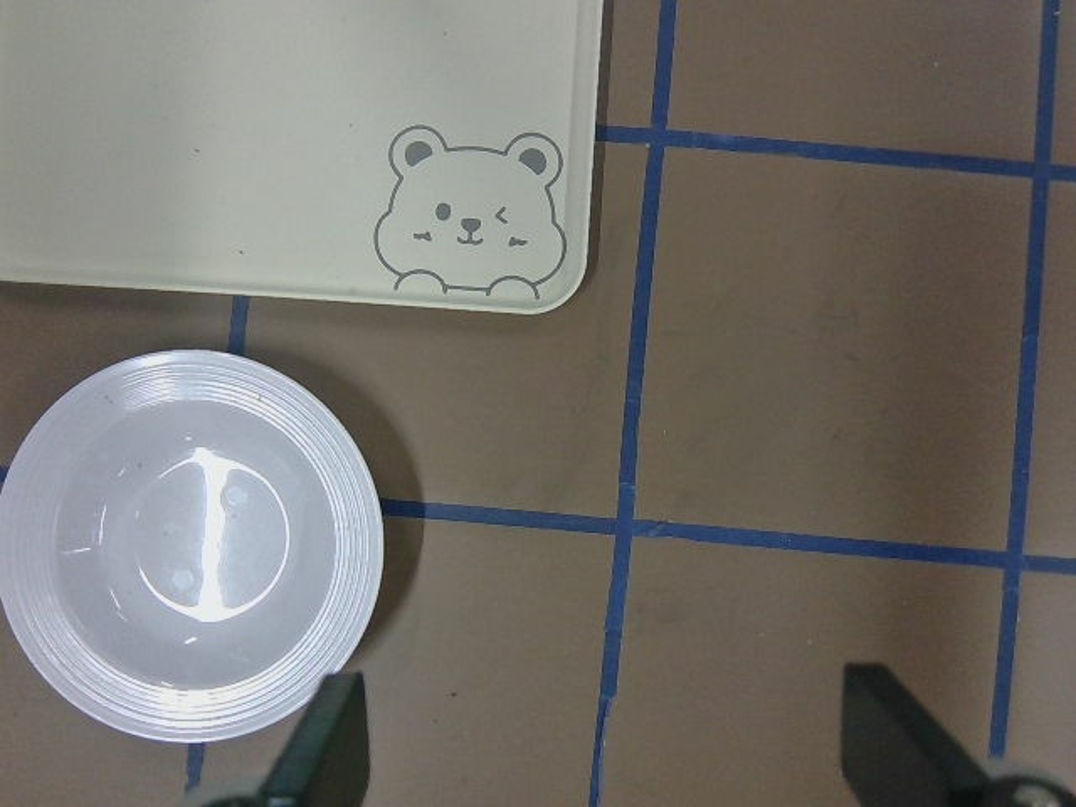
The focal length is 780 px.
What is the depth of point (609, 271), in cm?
47.9
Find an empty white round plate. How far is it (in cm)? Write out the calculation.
Location: (185, 589)
Edge pixels: (191, 350), (191, 742)
Size in pixels = 742 − 350 = 392 px
True size ≈ 22.7 cm
Distance = focal length × true size ÷ size in pixels = 780 × 22.7 ÷ 392 = 45.2 cm
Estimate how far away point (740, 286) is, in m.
0.479
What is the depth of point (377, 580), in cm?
45.2
